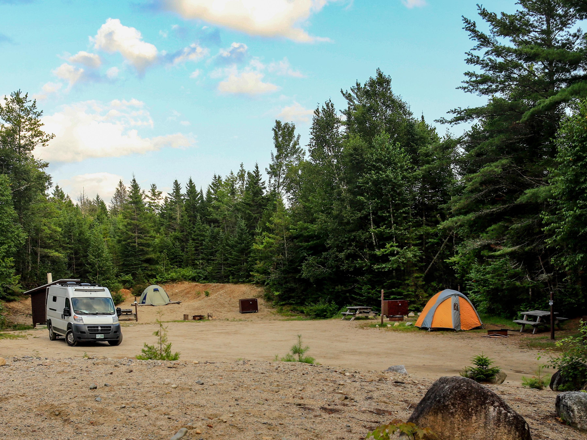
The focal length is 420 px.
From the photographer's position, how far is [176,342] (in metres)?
15.9

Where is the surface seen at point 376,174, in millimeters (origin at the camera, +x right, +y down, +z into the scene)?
(5741, -3147, 29491)

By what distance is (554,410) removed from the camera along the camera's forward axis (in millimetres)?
5791

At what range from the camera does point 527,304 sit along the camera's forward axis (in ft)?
66.1

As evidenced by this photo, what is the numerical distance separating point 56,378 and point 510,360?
11.0 meters

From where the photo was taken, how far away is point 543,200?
1575 cm

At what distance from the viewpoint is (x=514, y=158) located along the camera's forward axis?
1960 cm

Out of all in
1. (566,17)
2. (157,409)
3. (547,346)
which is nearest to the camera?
(157,409)

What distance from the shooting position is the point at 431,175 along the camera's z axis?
3069 centimetres

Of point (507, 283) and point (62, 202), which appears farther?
point (62, 202)

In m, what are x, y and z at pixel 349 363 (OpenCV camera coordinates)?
(1.46, 3.75, 11.14)

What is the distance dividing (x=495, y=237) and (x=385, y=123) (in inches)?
717

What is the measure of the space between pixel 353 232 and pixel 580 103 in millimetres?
18119

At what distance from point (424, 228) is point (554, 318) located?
13.6m

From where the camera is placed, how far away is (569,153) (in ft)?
41.9

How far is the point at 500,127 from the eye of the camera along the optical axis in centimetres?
1904

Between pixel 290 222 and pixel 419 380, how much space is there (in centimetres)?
2799

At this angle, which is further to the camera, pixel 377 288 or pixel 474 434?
pixel 377 288

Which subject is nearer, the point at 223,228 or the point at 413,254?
the point at 413,254

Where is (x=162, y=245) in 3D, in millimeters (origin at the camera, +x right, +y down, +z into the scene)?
(-17113, 3310, 55279)

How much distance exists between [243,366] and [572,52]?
54.6 ft

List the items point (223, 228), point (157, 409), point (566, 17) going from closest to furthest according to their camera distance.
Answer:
point (157, 409), point (566, 17), point (223, 228)

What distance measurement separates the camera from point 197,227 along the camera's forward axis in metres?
58.1
